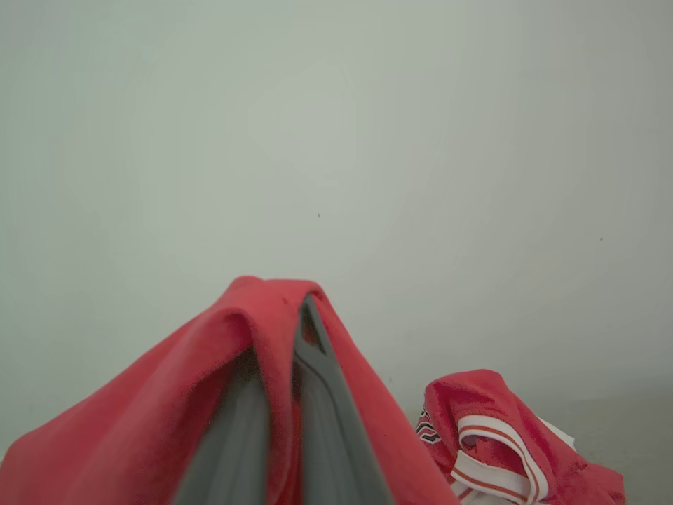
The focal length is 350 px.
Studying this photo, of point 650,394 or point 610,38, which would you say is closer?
point 610,38

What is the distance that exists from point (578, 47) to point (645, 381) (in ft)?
2.280

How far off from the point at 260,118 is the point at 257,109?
1.4 cm

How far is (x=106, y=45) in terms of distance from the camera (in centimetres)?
54.3

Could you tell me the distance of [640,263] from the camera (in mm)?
726

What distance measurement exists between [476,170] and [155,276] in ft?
2.044

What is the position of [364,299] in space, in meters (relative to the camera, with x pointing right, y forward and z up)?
(0.054, 0.672, -0.091)

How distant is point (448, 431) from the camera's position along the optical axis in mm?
300

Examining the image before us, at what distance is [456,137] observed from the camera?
2.106 ft

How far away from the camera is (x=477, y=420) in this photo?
279 millimetres

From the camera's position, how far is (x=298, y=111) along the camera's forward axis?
0.603 metres

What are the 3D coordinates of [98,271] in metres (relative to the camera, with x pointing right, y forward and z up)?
(-0.452, 0.595, -0.033)

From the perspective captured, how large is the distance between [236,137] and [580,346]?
79.8 centimetres

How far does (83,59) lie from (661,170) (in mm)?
1056

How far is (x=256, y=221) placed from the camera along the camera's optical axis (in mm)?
622

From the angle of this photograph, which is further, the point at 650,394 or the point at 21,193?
the point at 650,394

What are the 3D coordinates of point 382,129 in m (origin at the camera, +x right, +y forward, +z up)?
(0.077, 0.625, 0.213)

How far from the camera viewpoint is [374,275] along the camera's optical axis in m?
0.667

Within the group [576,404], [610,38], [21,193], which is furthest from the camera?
[576,404]

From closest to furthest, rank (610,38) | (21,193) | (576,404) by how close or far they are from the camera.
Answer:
(21,193), (610,38), (576,404)

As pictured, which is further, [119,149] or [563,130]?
[563,130]

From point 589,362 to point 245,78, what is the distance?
0.877 meters

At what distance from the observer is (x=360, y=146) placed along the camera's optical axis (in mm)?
625
